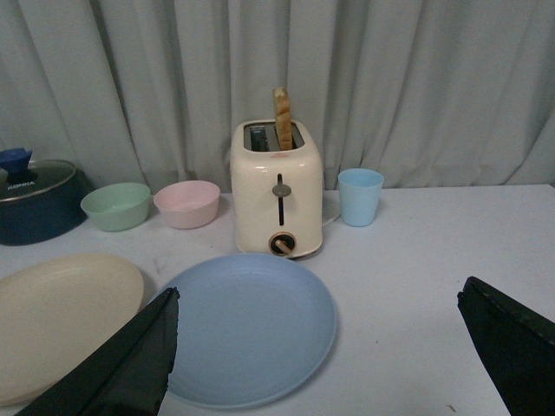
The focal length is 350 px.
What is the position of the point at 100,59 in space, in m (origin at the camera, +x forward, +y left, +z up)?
(0.549, 0.286, 0.246)

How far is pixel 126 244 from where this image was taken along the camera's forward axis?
0.577 m

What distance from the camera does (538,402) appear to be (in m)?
0.075

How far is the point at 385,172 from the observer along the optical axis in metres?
0.701

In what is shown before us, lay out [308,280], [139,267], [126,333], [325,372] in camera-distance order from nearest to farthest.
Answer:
1. [126,333]
2. [325,372]
3. [308,280]
4. [139,267]

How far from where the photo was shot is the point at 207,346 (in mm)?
390

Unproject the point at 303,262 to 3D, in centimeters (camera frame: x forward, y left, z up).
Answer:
(52.6, -3.9, -7.6)

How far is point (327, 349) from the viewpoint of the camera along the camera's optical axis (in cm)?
36.4

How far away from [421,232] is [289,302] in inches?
11.08

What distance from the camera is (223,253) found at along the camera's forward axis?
550 millimetres

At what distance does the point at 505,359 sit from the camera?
83 mm

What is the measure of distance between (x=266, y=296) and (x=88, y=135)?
44.5cm

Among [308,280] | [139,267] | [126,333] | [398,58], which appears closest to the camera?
[126,333]

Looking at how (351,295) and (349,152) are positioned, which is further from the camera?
(349,152)

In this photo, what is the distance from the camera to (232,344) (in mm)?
392

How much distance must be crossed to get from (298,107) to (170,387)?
1.532 ft

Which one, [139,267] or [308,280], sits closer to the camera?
[308,280]

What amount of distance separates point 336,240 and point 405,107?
0.275 metres

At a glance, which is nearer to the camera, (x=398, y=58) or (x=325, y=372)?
(x=325, y=372)

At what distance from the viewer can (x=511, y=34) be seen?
0.554 meters

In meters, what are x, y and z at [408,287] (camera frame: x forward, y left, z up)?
(0.472, -0.178, -0.103)

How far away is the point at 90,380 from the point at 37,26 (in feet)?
2.105

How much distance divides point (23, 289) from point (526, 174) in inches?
36.39
